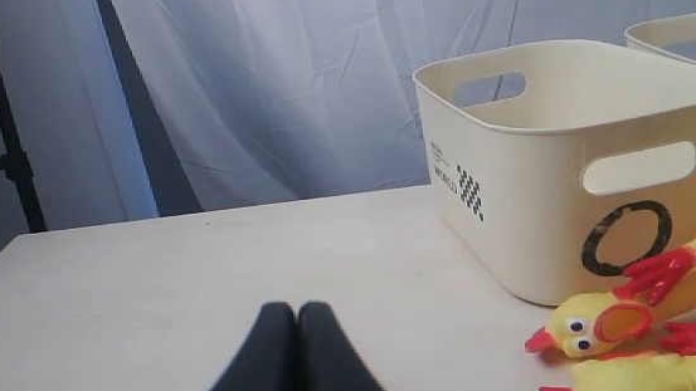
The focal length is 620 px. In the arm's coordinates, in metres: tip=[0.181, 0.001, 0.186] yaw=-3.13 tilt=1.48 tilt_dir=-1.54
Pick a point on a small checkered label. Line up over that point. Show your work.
Small checkered label: at (467, 186)
Spot straight below the gripper: below the picture
Offset right in the picture ≈ 0.115 m
Offset up in the picture ≈ 0.344 m
Picture right, in the arm's axes = (cos(yaw), sin(yaw)) = (cos(-3.13), sin(-3.13)) = (-1.000, -0.012)
Picture up, in the arm's axes = (-sin(yaw), cos(yaw)) = (0.012, -1.000)
Move = offset right * picture right + offset up * picture up = 0.115 * (-1.000, -0.012) + 0.344 * (0.012, -1.000) = (-0.111, -0.345) m
Target = tip + move = (0.181, 0.001) + (-0.111, -0.345) = (0.070, -0.344) m
Length of the move = sqrt((-0.111)^2 + (-0.345)^2) = 0.362 m
Already lined up (within 0.02 m)? 0.362 >= 0.02, so no
